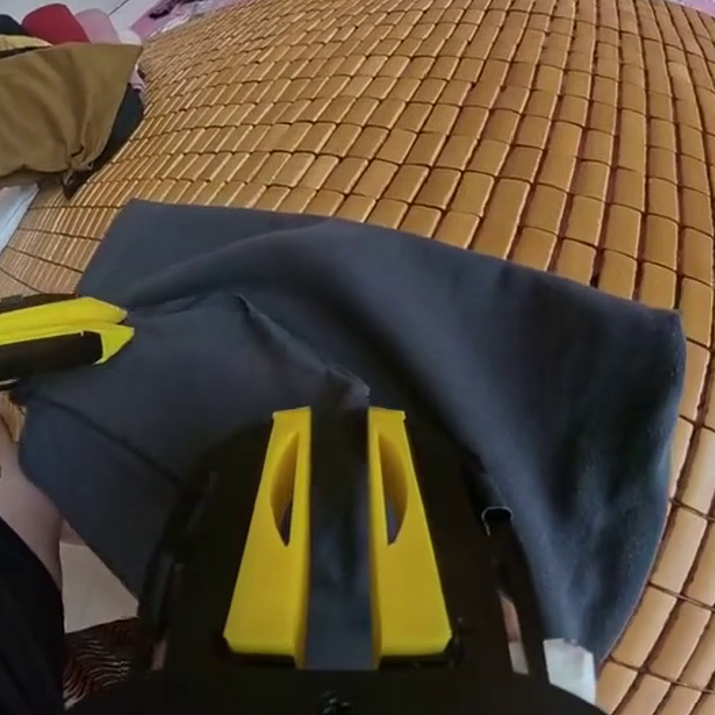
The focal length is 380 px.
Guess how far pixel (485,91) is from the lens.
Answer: Approximately 278 mm
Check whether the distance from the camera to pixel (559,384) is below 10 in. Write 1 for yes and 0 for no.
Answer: 1
